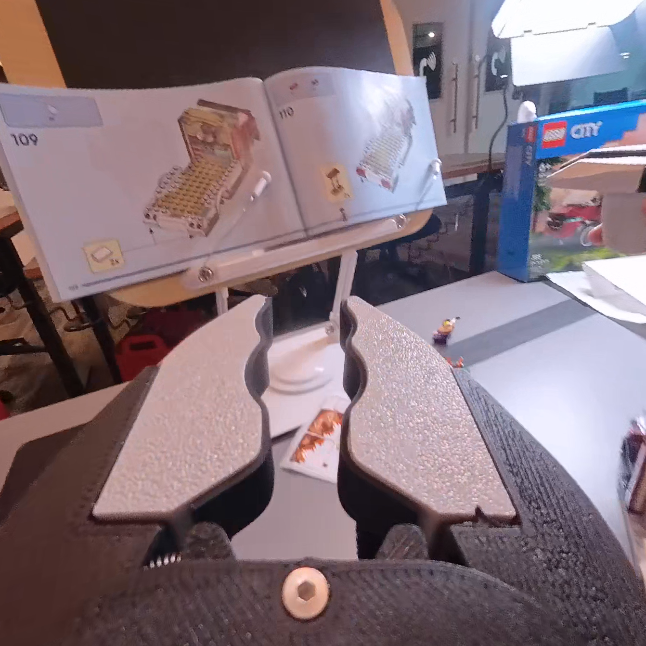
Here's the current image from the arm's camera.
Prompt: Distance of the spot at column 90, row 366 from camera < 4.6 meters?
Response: Yep

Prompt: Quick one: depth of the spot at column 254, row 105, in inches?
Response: It's roughly 11.9 inches from the lens.

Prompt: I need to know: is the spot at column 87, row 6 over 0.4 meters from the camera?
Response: Nope

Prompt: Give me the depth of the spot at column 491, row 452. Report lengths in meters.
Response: 0.075 meters from the camera.

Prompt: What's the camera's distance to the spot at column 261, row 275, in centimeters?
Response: It's about 32.4 centimeters away.

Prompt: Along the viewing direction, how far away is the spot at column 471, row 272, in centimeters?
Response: 240.4 centimeters from the camera.

